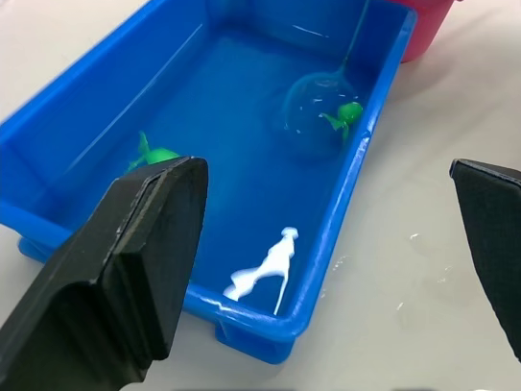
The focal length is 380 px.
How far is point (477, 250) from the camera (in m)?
0.085
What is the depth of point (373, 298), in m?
0.244
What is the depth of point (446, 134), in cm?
34.0
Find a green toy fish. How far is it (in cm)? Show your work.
Position in the image: (350, 111)
Edge pixels: (333, 127), (359, 104)
Apparent size = √((359 − 333)² + (127 − 104)²) = 35 px
True size ≈ 2.9 cm
Distance from the camera = focal length × true size / apparent size = 380 × 2.9 / 35 = 31.5 cm
